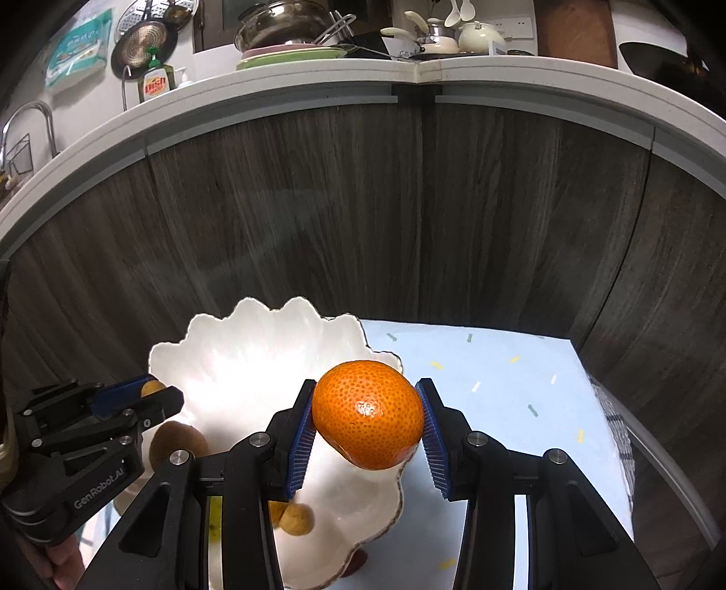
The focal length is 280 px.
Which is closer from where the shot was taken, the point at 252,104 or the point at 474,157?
the point at 252,104

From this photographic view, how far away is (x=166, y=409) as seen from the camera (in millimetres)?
129

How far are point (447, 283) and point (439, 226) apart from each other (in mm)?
119

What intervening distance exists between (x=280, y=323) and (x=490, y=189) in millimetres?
344

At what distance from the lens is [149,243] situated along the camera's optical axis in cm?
30.6

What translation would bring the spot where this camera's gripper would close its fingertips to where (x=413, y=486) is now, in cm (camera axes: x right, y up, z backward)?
(3.8, -11.1, -7.2)

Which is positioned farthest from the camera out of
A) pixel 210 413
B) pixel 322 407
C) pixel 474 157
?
pixel 474 157

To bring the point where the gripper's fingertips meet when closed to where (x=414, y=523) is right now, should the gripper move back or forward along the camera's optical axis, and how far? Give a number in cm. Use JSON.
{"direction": "forward", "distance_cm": 4.7}

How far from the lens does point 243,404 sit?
0.27m

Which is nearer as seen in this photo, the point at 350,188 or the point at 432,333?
the point at 432,333

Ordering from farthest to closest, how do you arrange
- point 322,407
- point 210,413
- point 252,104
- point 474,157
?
point 474,157 → point 252,104 → point 210,413 → point 322,407

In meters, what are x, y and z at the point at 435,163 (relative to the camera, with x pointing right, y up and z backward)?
(0.121, 0.262, -0.431)

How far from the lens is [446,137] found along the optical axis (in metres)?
0.38

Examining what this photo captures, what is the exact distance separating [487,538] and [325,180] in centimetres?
45.1

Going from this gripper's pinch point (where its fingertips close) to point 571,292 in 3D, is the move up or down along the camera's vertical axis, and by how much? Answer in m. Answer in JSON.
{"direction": "up", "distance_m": 0.064}

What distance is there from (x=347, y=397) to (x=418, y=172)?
49.3 centimetres

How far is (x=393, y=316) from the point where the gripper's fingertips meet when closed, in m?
0.54

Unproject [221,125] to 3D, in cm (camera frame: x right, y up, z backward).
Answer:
(-19.3, 24.9, -27.3)

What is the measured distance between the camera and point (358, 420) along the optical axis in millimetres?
83

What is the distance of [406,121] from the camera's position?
0.40m

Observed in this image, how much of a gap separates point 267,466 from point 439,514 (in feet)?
0.61

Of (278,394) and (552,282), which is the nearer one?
(278,394)

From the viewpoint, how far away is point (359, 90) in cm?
33.1

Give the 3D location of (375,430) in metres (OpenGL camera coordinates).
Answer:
(0.003, -0.037, -0.082)

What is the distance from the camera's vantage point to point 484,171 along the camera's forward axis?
35.0 centimetres

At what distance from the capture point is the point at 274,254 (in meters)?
0.43

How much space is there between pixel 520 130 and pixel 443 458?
379 millimetres
